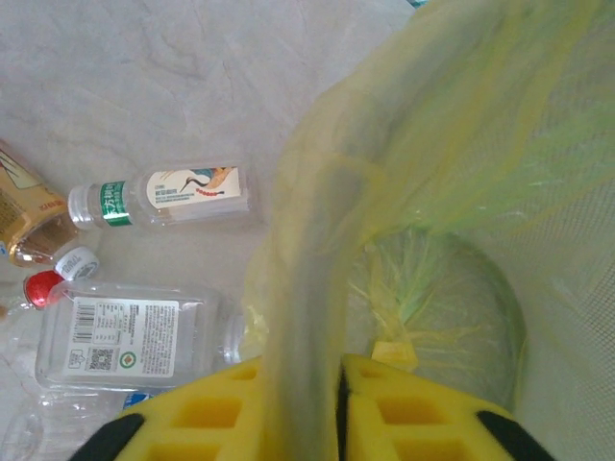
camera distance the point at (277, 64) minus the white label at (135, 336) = 10cm
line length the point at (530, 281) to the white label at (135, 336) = 33cm
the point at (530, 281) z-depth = 32cm
